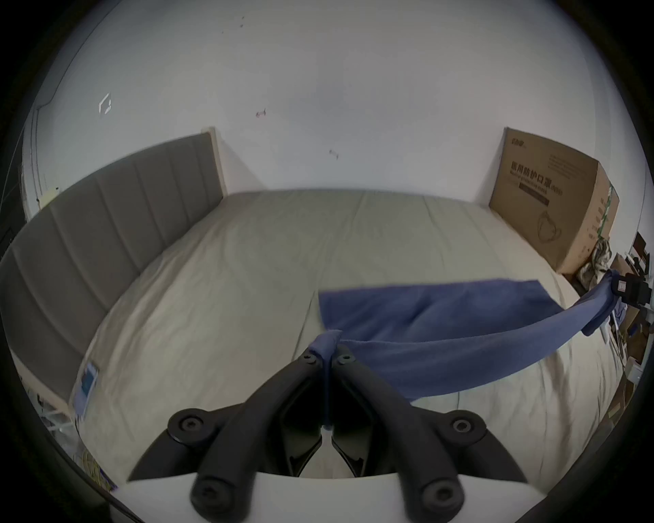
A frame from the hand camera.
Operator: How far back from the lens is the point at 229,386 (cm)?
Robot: 21.8 cm
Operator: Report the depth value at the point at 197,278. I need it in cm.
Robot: 39.5 cm
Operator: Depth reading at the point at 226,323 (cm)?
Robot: 30.3 cm
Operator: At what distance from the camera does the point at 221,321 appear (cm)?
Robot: 30.5 cm
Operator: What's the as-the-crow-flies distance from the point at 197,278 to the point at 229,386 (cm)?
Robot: 28.4 cm
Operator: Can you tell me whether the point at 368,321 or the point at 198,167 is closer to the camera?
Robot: the point at 368,321
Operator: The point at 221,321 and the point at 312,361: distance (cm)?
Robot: 29.0 cm
